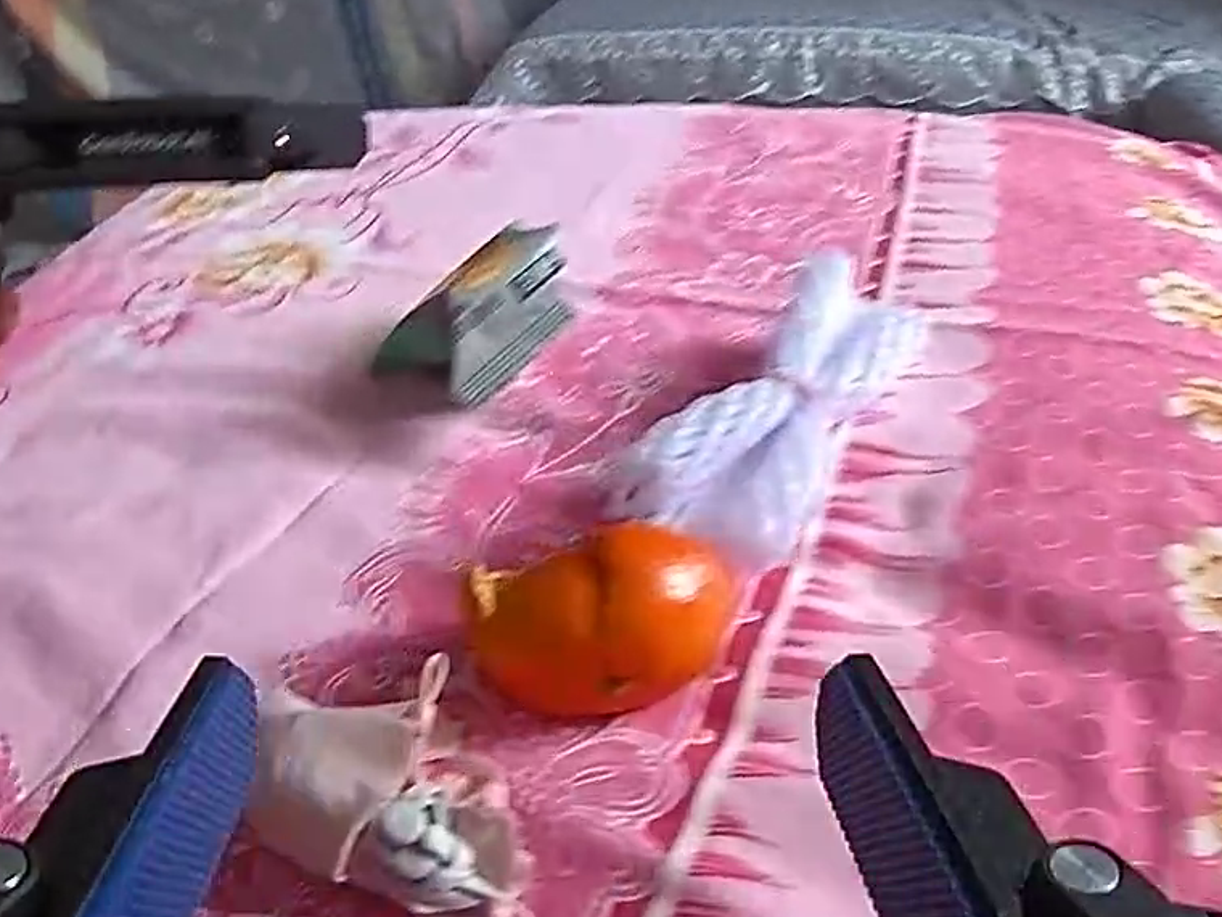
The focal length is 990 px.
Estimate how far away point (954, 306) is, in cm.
37.6
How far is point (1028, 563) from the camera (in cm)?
25.9
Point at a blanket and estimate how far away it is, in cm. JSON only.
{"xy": [1105, 493], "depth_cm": 27.1}
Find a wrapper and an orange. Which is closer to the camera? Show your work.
Wrapper: pixel (486, 308), depth ≈ 35.6 cm
Orange: pixel (598, 613), depth ≈ 23.5 cm
Comparison: 23.5 < 35.6
Answer: orange
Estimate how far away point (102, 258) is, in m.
0.57
